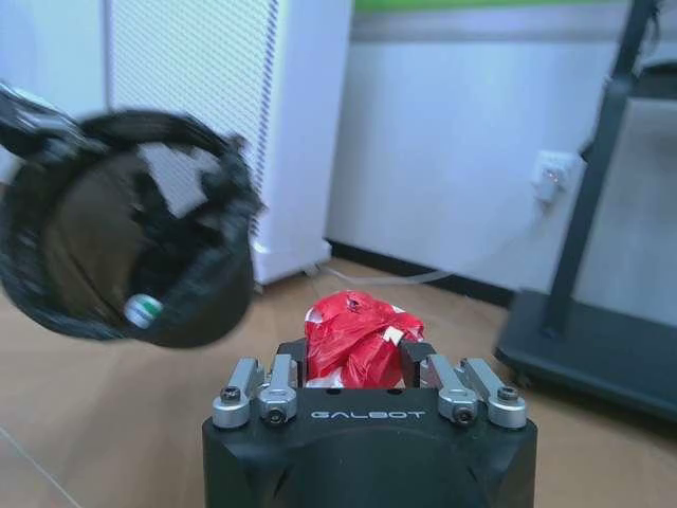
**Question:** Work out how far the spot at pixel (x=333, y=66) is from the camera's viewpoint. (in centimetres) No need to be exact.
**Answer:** Approximately 101 centimetres.

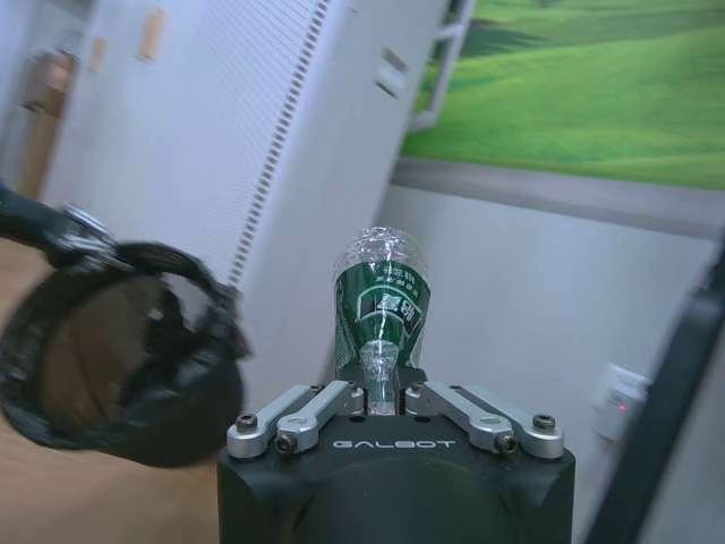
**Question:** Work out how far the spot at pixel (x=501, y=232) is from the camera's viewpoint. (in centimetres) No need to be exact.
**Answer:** Approximately 101 centimetres.

